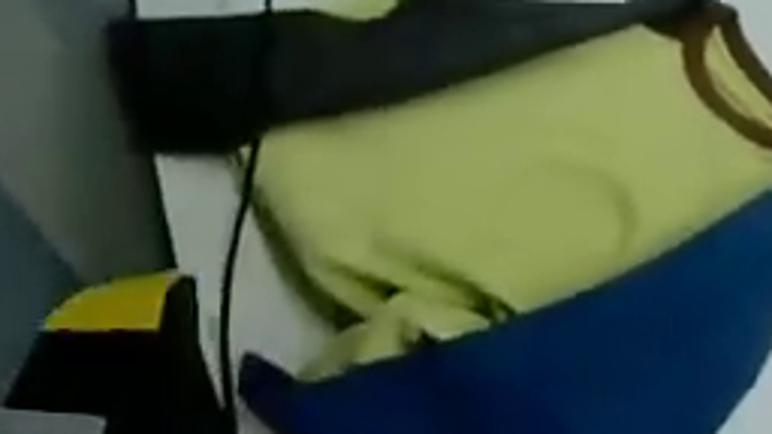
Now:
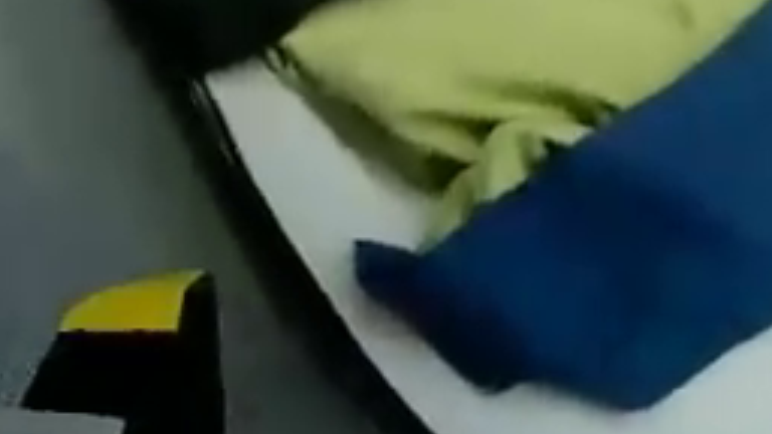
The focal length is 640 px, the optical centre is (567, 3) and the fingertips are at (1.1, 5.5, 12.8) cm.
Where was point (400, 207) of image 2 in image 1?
[299, 331]
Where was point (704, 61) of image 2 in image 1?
[631, 271]
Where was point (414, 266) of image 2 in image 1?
[289, 392]
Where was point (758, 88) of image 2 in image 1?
[668, 315]
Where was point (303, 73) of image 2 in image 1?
[251, 186]
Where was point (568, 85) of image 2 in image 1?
[474, 274]
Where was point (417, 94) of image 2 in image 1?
[334, 245]
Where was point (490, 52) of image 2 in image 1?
[418, 217]
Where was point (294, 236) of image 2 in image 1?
[202, 328]
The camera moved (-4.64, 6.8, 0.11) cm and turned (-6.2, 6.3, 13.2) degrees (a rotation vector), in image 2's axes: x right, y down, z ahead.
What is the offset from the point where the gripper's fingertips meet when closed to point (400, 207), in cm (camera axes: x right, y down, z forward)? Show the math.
In image 1: (299, 331)
Lens distortion: too large to triangulate
Depth ≈ 25.7 cm
Right of the camera ≈ -7.2 cm
Down from the camera ≈ 8.7 cm
Offset = (right, down, depth) − fingertips = (-7.2, 8.7, 25.7) − (1.1, 5.5, 12.8) = (-8.3, 3.2, 12.9) cm
Is that point where the fingertips would close? no
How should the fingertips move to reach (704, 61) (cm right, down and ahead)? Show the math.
In image 1: (631, 271)
Lens distortion: too large to triangulate
Depth ≈ 31.5 cm
Right of the camera = (x − centre x) × depth / focal length = (704 − 567) × 31.5 / 640 = 6.7 cm
Down from the camera = (y − centre y) × depth / focal length = (61 − 3) × 31.5 / 640 = 2.9 cm
Offset = (right, down, depth) − fingertips = (6.7, 2.9, 31.5) − (1.1, 5.5, 12.8) = (5.6, -2.6, 18.7) cm
Is that point where the fingertips would close? no
